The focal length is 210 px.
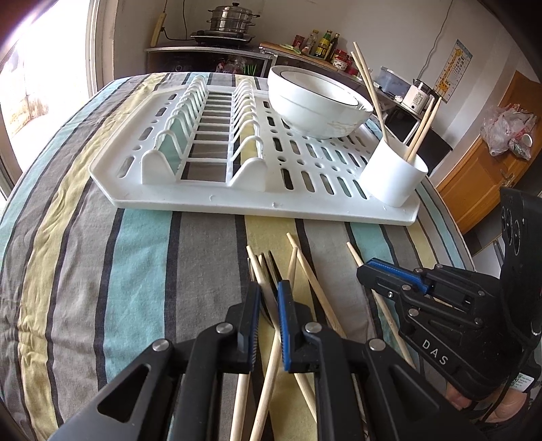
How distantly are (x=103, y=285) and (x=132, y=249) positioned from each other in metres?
0.036

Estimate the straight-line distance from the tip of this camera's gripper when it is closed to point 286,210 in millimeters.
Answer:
66

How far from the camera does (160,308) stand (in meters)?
0.114

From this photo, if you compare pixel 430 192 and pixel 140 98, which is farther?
pixel 430 192

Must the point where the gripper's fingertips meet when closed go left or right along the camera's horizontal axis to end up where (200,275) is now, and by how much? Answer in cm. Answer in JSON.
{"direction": "left", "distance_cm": 4.5}

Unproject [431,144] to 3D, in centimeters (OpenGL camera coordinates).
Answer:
(144.4, 78.6, -128.4)

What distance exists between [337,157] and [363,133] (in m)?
0.143

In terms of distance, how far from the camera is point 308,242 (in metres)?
0.172

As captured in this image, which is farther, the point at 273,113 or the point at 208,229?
the point at 273,113

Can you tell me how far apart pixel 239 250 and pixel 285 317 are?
0.075m

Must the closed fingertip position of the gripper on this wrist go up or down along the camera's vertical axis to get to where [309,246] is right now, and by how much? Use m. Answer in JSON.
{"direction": "up", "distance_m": 0.024}

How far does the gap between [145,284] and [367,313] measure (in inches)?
6.62

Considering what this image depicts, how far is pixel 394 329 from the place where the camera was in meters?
0.141

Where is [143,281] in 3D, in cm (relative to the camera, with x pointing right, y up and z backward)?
(-8.4, -3.2, -12.0)

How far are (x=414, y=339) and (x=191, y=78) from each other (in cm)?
52.9

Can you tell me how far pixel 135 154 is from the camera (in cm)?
16.8

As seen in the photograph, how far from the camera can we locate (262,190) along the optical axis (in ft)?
0.580

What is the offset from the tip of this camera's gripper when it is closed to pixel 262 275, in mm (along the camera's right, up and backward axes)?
(-3, 6, -8)

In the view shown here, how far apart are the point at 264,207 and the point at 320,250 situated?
0.059 metres

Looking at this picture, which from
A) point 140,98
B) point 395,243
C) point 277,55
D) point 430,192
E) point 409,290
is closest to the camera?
point 409,290

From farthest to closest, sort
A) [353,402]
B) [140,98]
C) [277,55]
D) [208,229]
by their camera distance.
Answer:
[277,55] → [140,98] → [208,229] → [353,402]

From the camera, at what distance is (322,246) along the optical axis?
0.173m

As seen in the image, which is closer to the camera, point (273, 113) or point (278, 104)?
point (278, 104)

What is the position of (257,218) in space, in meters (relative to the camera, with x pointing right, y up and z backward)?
(-0.008, 0.012, -0.172)

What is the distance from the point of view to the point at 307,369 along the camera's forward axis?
6.6 cm

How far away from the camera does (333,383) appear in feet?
0.164

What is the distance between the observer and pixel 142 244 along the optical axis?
0.133 metres
